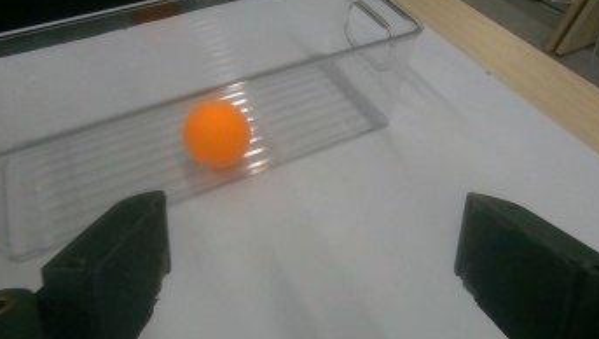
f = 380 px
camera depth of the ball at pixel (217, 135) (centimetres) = 21.3
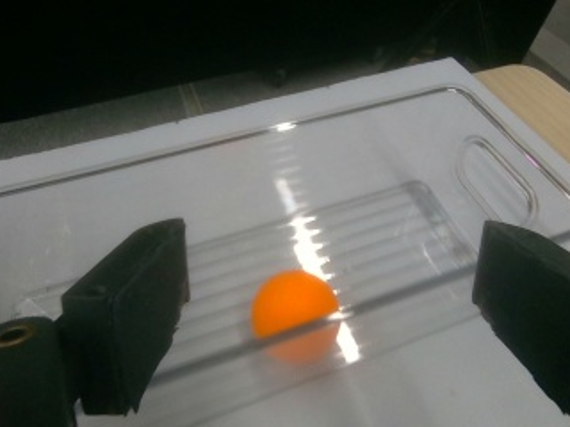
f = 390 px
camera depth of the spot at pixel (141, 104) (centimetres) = 129.7
